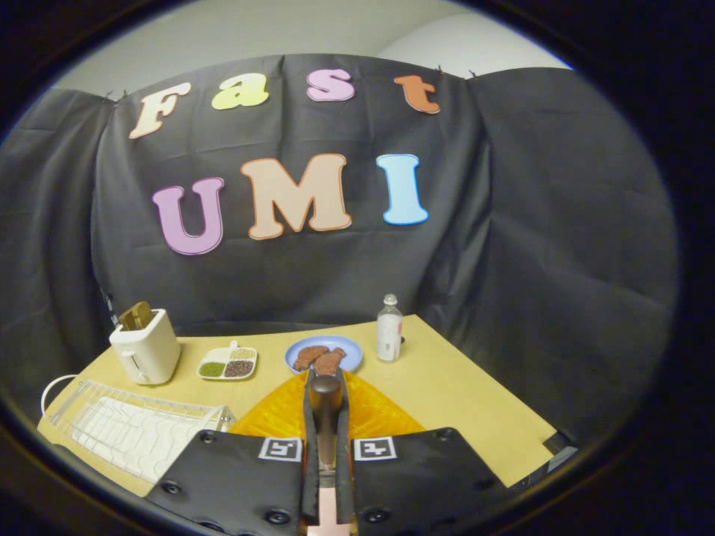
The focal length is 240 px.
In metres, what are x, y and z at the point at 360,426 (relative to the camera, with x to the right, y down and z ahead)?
(0.003, 0.072, 0.078)

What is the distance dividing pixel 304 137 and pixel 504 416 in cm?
106.8

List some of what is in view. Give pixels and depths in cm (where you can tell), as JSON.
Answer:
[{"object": "white toaster", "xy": [146, 350], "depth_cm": 38.2}, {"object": "white bottle", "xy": [388, 329], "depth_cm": 55.8}, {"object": "small divided dish", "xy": [228, 363], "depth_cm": 53.7}, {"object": "blue plate", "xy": [354, 350], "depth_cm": 62.5}, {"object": "white wire dish rack", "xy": [132, 432]}, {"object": "orange ribbed plate", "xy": [383, 416], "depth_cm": 8.6}]

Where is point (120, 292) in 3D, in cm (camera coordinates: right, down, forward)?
(-99.4, 10.9, 65.8)

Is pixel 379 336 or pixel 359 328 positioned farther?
pixel 359 328

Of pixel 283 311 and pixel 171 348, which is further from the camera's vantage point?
pixel 283 311

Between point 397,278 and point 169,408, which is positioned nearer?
point 169,408

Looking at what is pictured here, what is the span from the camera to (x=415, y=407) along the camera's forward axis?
41.2cm

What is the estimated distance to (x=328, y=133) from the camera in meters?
0.748

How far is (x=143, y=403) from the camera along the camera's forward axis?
322 millimetres

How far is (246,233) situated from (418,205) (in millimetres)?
624

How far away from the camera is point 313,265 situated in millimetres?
833

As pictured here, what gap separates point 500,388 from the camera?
41.7cm

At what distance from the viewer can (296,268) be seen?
0.822 m

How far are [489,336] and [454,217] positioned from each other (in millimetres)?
627

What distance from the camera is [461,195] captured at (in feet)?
2.910

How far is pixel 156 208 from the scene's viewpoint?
0.650 m

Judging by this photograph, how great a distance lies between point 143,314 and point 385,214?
0.853 m
